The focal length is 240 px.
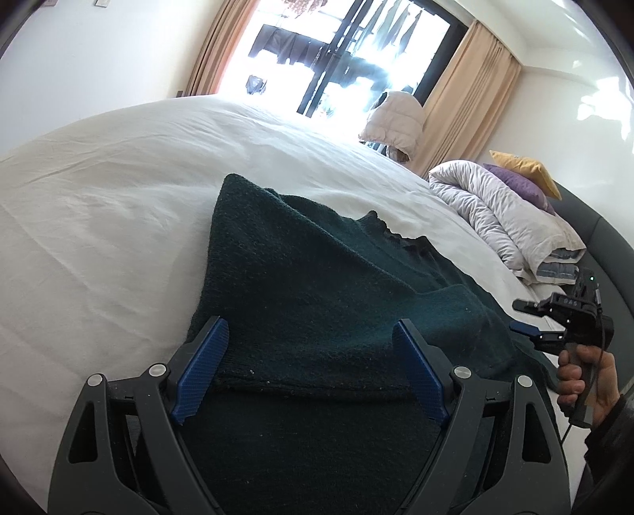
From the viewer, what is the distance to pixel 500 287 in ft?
1.644

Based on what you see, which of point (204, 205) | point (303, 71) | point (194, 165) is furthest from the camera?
point (303, 71)

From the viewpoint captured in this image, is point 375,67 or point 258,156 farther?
point 375,67

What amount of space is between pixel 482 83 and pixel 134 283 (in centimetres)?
287.6

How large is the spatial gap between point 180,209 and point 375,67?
2.934 m

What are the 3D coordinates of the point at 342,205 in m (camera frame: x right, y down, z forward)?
(0.051, -0.078, 0.377)

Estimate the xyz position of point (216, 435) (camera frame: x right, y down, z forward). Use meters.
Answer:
(-0.043, 0.083, 0.084)

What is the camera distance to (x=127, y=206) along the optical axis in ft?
0.548

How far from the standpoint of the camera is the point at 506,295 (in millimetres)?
479

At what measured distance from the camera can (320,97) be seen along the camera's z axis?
2.105 metres

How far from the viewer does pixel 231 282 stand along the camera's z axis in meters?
0.147

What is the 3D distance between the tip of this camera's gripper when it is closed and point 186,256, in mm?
103

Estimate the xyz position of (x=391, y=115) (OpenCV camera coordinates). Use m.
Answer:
(0.694, -1.184, 1.749)

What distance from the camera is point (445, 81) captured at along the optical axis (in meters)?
1.603

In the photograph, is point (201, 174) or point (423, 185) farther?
point (423, 185)

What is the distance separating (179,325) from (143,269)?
0.049 m

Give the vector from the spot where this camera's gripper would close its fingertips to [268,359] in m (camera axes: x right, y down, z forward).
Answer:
(-0.023, 0.022, -0.007)

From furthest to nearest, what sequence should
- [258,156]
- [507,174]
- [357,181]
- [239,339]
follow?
[507,174] > [357,181] > [258,156] > [239,339]

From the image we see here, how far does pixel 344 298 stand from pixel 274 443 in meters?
0.120

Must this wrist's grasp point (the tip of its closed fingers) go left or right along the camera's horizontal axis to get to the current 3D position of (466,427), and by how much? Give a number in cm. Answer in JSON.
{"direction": "right", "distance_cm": 4.2}

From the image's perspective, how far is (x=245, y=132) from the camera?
1.535ft

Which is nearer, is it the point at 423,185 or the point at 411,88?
the point at 423,185

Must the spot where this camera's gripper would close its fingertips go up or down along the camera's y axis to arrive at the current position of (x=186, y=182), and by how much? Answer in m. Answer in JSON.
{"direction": "up", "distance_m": 0.114}

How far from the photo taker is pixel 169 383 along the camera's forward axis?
0.206 feet

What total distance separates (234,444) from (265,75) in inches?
131.38

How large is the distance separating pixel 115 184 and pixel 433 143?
2465 mm

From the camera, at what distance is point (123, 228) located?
14.9 cm
